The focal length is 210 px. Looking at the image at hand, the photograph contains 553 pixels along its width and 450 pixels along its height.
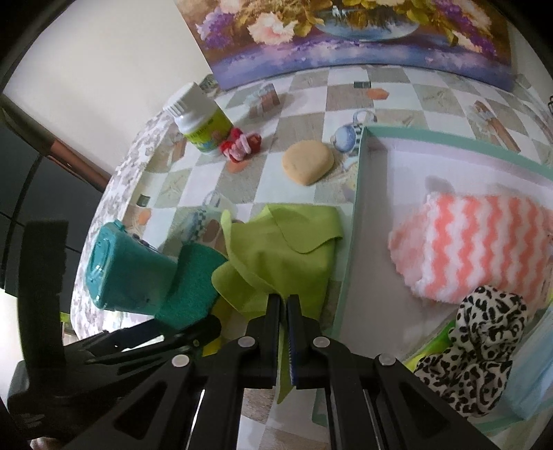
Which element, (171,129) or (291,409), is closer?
(291,409)

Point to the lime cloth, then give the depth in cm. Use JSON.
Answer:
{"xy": [277, 256], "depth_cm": 14.0}

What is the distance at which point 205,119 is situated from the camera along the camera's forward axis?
20.9 cm

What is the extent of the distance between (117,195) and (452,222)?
0.574m

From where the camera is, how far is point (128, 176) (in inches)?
15.40

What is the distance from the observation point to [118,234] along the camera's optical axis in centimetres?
15.1

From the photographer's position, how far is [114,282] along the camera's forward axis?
14.3 cm

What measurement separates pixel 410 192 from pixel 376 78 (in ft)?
0.667

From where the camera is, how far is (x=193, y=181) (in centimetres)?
26.4

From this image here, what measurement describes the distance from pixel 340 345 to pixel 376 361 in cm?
1.6

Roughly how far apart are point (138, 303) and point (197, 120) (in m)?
0.210

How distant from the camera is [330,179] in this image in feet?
0.610

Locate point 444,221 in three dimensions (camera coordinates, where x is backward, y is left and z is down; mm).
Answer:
(-97, -96, -13)

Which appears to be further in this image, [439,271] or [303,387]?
[439,271]

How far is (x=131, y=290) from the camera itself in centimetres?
15.9

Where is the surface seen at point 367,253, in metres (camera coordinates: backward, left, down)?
(-0.149, -0.065, 0.007)

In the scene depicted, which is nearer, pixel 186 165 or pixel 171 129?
pixel 186 165

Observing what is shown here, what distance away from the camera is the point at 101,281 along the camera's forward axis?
13.8cm
